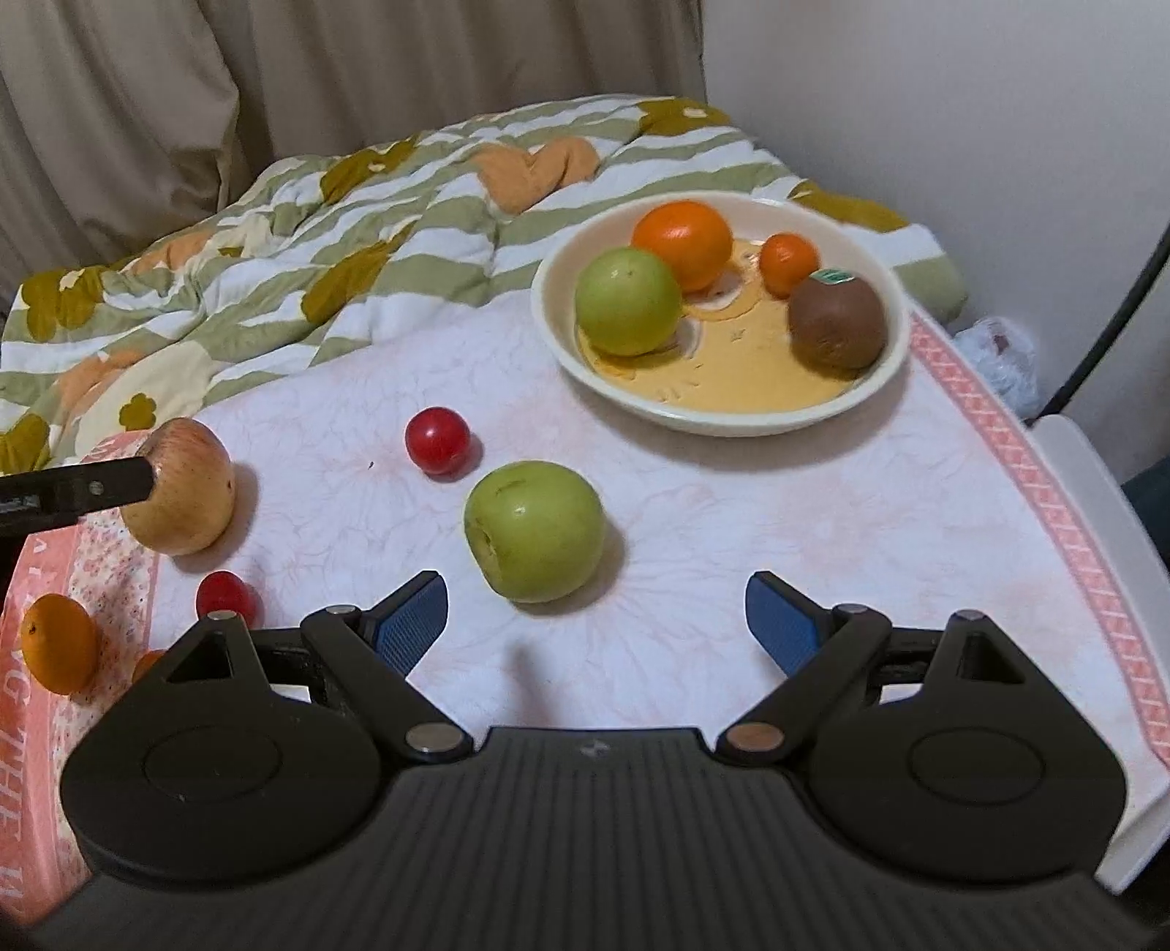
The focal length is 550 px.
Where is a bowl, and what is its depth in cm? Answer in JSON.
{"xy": [753, 219], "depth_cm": 32.2}
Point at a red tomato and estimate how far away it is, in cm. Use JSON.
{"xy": [221, 592], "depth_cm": 20.0}
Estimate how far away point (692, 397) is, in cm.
25.9
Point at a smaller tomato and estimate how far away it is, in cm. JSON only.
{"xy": [436, 434], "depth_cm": 24.1}
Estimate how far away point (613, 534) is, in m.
0.225
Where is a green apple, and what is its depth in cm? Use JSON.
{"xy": [534, 519], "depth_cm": 18.3}
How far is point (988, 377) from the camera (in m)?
0.590
